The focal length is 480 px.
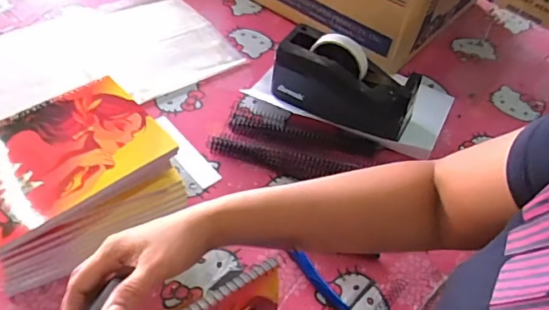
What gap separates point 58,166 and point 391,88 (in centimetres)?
42.6

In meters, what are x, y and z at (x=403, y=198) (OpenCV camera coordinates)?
(0.107, 0.036, 0.397)

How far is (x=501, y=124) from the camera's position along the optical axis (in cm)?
72.1

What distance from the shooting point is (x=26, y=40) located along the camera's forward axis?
29.28 inches

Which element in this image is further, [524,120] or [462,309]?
[524,120]

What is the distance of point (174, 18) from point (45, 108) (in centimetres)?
36.1

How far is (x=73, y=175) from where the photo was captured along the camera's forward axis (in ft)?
1.558

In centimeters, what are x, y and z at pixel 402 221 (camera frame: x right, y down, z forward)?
(10.7, 5.5, 39.9)

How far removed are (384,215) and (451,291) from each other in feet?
0.335

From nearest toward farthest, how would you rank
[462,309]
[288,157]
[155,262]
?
[462,309], [155,262], [288,157]

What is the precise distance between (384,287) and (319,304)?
0.261 ft

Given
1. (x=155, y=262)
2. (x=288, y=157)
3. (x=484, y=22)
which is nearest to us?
(x=155, y=262)

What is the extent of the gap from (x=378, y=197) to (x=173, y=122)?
1.207 ft

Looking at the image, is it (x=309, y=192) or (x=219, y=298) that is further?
(x=309, y=192)

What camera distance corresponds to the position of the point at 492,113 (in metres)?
0.744

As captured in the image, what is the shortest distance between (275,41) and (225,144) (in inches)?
10.92

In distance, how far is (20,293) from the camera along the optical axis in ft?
1.630

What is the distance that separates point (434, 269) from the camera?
55.6 centimetres

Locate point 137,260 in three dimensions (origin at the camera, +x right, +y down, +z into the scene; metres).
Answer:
(-0.103, 0.079, 0.357)

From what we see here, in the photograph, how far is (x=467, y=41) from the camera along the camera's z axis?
33.89 inches

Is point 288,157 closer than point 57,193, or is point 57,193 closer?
point 57,193

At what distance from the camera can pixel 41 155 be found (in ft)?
1.590

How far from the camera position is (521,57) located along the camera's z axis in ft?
2.801
